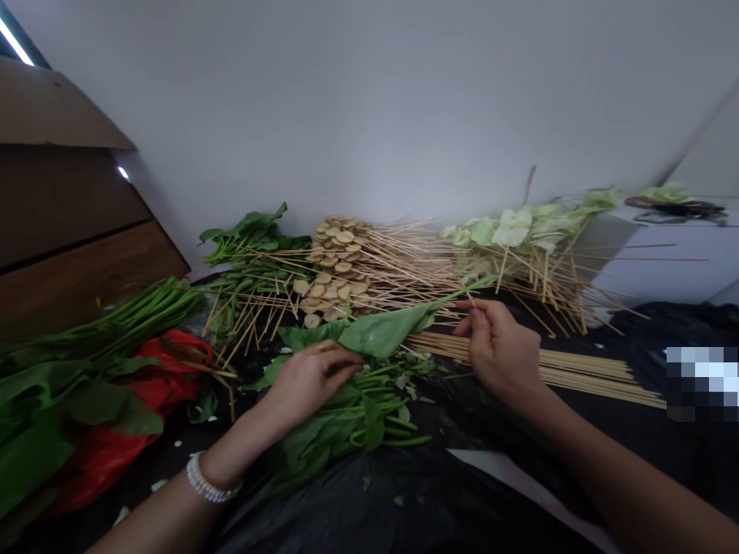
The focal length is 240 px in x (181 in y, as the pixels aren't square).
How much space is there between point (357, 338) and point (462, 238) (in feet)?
1.219

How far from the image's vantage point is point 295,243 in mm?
578

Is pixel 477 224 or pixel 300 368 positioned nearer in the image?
pixel 300 368

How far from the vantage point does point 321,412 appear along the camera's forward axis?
0.256m

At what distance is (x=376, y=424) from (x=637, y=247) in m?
0.493

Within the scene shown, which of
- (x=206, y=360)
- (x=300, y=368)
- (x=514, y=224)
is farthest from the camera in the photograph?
(x=514, y=224)

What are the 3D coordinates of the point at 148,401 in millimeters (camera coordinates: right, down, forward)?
(-272, 203, 272)

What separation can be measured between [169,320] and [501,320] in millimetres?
516

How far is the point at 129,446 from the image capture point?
226 millimetres

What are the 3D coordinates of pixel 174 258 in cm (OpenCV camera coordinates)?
(-51.0, -6.5, 59.2)

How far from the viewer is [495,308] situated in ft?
0.800

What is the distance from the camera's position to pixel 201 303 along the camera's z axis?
44.7 cm

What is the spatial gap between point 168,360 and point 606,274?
70.5 cm

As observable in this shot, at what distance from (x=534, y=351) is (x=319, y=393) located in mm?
214

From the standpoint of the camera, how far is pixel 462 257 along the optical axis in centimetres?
60.3

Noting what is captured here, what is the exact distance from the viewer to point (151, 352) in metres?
0.329

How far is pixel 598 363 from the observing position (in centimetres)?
37.4

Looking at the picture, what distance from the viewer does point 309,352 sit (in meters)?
0.274

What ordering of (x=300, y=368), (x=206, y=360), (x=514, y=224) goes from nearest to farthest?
(x=300, y=368), (x=206, y=360), (x=514, y=224)

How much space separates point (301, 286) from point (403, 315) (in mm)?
236

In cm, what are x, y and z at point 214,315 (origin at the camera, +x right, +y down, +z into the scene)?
(-28.1, 9.2, 41.2)

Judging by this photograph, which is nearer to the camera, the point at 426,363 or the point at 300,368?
the point at 300,368
